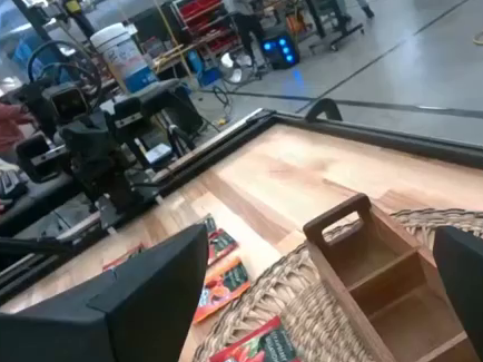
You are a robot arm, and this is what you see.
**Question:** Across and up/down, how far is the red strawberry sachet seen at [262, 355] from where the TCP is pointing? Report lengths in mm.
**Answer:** Left 34 millimeters, then down 209 millimeters

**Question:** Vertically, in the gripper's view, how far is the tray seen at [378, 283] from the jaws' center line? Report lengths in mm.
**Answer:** Down 120 millimeters

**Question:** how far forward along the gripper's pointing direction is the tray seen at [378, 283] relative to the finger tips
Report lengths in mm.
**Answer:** 137 millimeters

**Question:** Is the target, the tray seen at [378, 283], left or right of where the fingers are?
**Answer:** Right

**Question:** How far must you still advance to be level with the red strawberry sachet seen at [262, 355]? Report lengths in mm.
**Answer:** 150 millimeters

